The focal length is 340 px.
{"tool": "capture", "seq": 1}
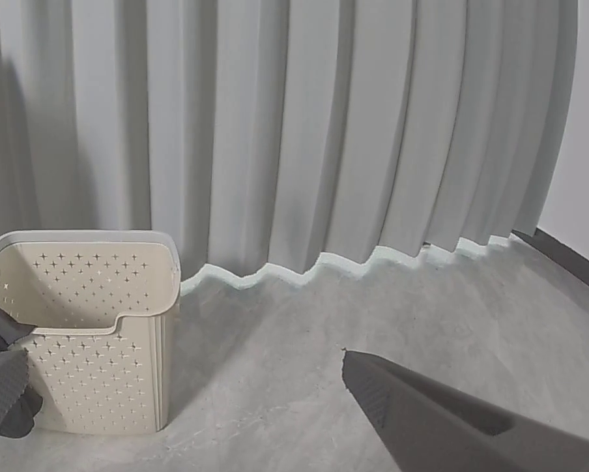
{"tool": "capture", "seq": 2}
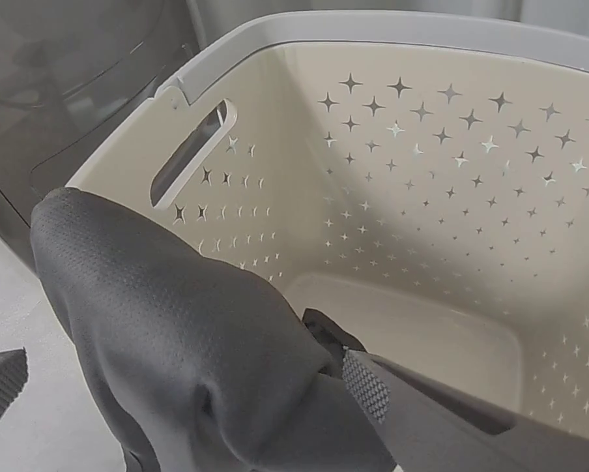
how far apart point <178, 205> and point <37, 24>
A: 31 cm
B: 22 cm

B: 22 cm

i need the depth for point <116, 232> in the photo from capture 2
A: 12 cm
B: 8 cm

A: 12 cm

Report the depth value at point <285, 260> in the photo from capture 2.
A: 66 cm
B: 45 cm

B: 45 cm

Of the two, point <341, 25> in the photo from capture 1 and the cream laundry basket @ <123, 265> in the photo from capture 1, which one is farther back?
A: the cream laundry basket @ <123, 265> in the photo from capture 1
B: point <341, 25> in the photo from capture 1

B: point <341, 25> in the photo from capture 1

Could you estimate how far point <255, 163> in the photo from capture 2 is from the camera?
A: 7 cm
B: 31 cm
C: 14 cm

B: 31 cm

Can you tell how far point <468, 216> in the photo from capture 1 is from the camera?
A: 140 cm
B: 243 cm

A: 140 cm

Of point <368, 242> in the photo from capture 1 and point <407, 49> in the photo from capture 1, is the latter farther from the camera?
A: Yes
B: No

B: No

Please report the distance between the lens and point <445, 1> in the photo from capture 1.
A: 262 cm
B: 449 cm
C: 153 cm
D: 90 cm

D: 90 cm

